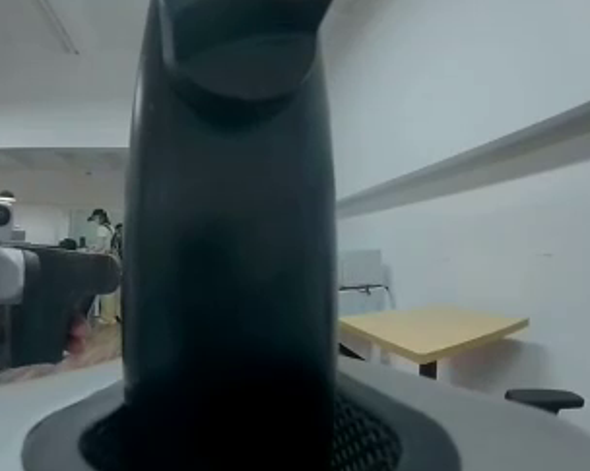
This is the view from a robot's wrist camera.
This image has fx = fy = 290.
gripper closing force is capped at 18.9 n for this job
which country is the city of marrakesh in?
marrakesh is in morocco.

Need to know if pixel (66, 340) is further from the camera than pixel (276, 94). Write 1 for yes and 0 for no.
1

depth from camera for pixel (20, 185)
Measure in meters. Number only.
3.73

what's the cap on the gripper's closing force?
the closing force is capped at 18.9 n.

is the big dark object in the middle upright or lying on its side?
upright

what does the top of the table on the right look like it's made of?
light wood or wood laminate

Is the table at (435, 334) more in the foreground than pixel (493, 190)? Write 1 for yes and 0 for no.
1

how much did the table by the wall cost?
i can't tell the table's price from a photo.

